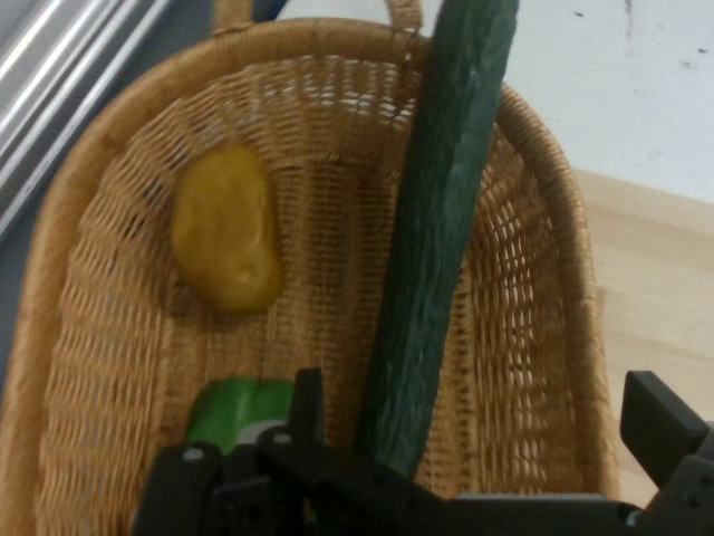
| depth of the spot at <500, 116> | 352 millimetres |
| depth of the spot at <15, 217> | 404 millimetres |
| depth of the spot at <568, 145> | 419 millimetres |
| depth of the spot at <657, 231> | 397 millimetres |
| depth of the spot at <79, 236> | 332 millimetres |
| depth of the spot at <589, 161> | 415 millimetres |
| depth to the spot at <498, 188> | 369 millimetres |
